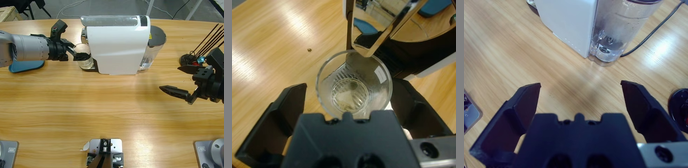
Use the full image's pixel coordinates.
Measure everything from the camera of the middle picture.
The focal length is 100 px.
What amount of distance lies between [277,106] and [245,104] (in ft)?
0.60

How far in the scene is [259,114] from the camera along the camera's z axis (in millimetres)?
186

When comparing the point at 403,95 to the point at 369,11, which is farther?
the point at 403,95

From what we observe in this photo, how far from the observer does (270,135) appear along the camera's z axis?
0.07 meters

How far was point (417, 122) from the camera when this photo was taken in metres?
0.08

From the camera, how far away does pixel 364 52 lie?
6.5cm

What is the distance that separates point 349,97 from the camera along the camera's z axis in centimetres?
16.5

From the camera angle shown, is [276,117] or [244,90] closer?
[276,117]

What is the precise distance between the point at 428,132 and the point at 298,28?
11.36 inches

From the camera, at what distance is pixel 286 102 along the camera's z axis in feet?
0.26

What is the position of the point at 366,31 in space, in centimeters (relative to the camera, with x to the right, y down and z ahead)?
(1.1, -3.2, 5.6)

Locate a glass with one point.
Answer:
(325, 84)

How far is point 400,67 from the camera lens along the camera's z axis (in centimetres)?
9.9

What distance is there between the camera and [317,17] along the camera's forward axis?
0.810 ft

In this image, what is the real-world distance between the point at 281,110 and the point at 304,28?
0.761ft

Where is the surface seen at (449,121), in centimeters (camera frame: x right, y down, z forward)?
(20.4, 6.0, 20.0)

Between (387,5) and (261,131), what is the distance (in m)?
0.09

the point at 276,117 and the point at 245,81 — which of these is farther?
the point at 245,81
